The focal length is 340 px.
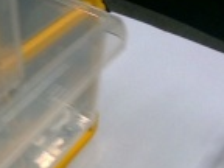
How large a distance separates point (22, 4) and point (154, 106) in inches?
14.46

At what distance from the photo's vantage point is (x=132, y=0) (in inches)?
68.64

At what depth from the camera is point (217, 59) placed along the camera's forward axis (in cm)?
64.0

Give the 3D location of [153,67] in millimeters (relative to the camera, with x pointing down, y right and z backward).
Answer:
(-27, 70, -612)

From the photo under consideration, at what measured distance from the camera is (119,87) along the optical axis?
1.858 ft

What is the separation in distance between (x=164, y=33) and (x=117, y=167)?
333 millimetres

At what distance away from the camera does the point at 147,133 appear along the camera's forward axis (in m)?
0.499

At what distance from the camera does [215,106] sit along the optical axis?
0.552m

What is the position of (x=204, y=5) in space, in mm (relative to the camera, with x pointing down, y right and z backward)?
(-330, 385, -1532)

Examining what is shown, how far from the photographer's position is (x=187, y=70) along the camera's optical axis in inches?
24.07

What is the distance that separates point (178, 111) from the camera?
0.538 metres

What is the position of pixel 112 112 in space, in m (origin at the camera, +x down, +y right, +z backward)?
(0.045, 0.000, -0.524)

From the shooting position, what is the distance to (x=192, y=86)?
0.583 m

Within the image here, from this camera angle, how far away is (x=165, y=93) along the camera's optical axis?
563mm

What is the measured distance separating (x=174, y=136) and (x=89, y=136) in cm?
12.7
